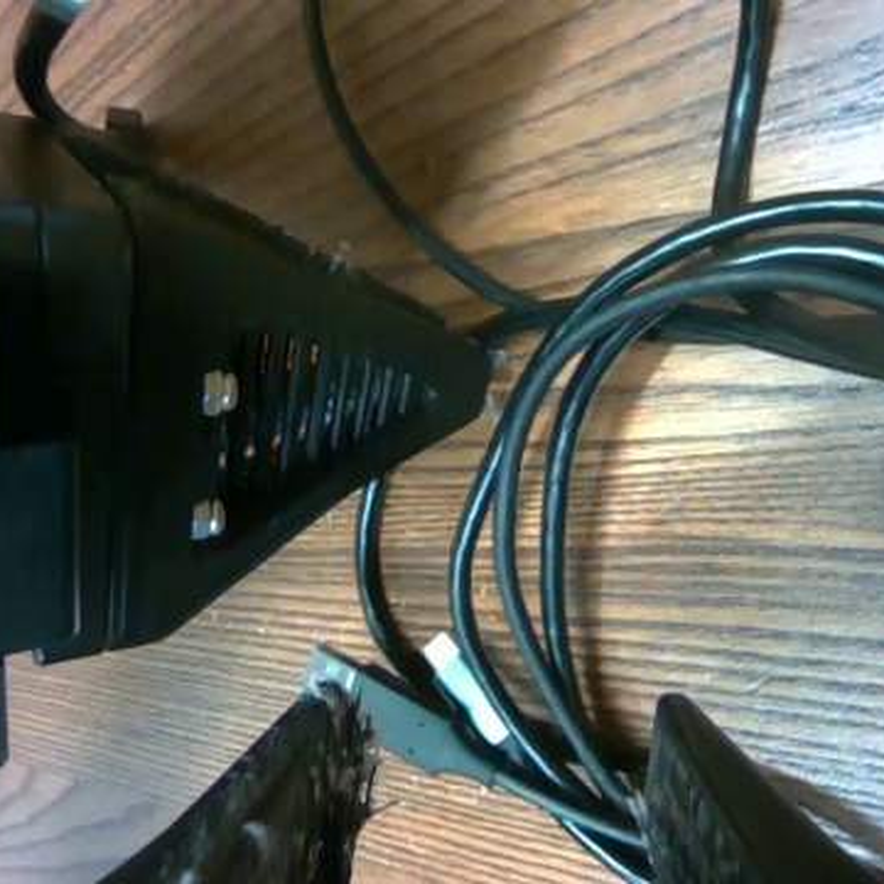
- L/R of the silvery plug at [455, 688] w.r.t. gripper: Left.
- forward end effector travel left to the silvery plug at [455, 688]: 71 mm.
